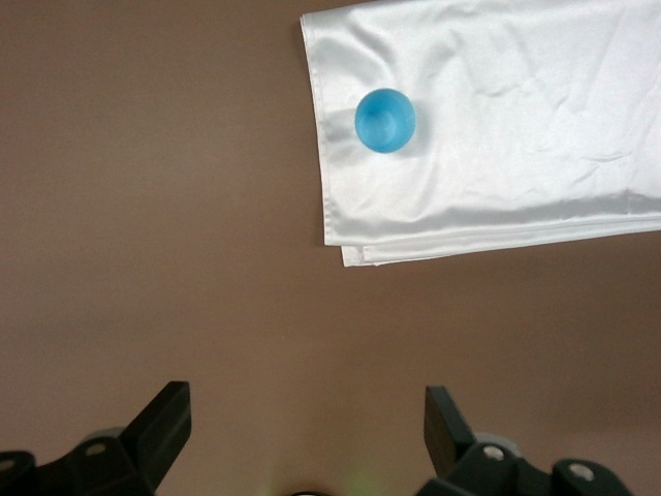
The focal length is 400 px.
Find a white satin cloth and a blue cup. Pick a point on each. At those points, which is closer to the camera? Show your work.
White satin cloth: at (533, 149), depth ≈ 56.0 cm
Blue cup: at (384, 114), depth ≈ 48.6 cm
Depths: 48.6 < 56.0
Closer to the camera: blue cup
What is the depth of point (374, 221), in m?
0.581
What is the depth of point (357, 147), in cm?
56.7
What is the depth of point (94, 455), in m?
0.102
